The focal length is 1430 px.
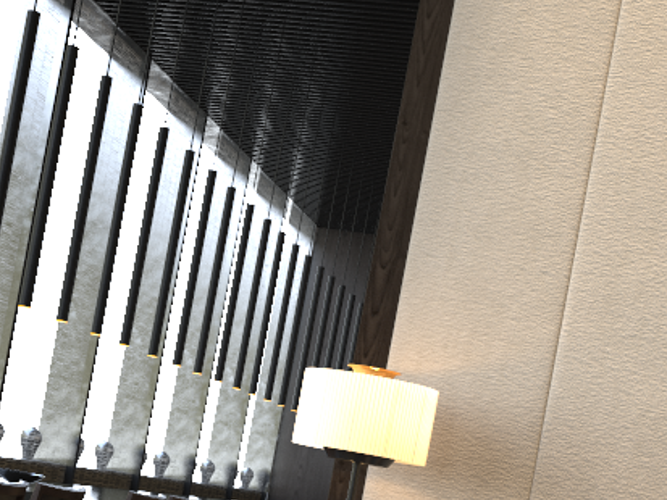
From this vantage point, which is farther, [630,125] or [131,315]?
[131,315]

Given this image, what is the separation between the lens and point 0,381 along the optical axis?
30.2 ft

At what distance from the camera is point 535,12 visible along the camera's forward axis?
439 centimetres

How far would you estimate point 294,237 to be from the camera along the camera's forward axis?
16.9 meters

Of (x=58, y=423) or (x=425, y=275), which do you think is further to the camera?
(x=58, y=423)

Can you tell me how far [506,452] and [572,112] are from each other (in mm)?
1006

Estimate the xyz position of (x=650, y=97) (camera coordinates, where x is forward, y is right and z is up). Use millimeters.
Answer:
(4269, 899, 424)

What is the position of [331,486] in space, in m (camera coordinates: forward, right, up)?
(4.20, 0.00, -0.70)

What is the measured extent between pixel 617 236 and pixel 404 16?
5235mm

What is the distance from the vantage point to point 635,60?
4.30m

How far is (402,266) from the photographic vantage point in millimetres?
4323

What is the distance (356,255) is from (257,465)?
2677 millimetres

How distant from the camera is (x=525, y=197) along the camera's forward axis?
4285 mm

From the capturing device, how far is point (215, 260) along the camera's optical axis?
377 inches

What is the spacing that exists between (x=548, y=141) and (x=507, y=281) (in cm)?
42

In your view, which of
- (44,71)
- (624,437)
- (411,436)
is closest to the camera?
(411,436)

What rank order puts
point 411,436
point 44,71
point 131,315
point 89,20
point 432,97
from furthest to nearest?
point 89,20 → point 44,71 → point 131,315 → point 432,97 → point 411,436

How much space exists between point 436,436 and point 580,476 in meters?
0.43

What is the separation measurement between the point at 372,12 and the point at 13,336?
10.2 ft

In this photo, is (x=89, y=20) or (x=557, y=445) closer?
(x=557, y=445)

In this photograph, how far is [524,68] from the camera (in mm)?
4360

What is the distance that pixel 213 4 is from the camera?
9543 mm

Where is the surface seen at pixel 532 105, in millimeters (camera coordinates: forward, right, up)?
(4334, 575, 412)
